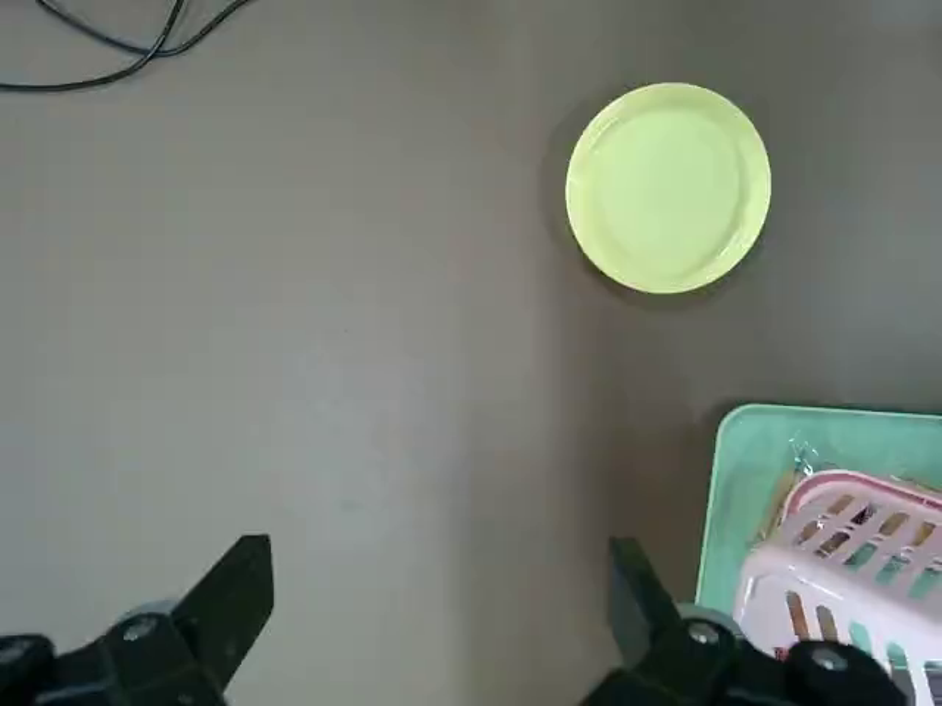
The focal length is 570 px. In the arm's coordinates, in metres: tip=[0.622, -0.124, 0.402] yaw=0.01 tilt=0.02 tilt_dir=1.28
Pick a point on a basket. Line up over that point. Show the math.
Basket: pixel (847, 568)
Spot straight below the gripper: (470, 367)
Offset right in the image ≈ 0.215 m
Offset up in the image ≈ -0.083 m
Image right, in the arm's axes = (cos(yaw), sin(yaw)) = (cos(0.01), sin(0.01)) = (1.000, 0.010)
Image up, in the arm's axes = (-sin(yaw), cos(yaw)) = (-0.010, 1.000)
Move = offset right × image right + offset up × image up = 0.215 × (1.000, 0.010) + (-0.083) × (-0.010, 1.000) = (0.216, -0.081) m
Goal = tip + move = (0.622, -0.124) + (0.216, -0.081) = (0.838, -0.205) m
Distance to move = √(0.216² + (-0.081)²) = 0.231 m
Lined up to begin with (within 0.02 m)? 0.231 ≥ 0.02, so no
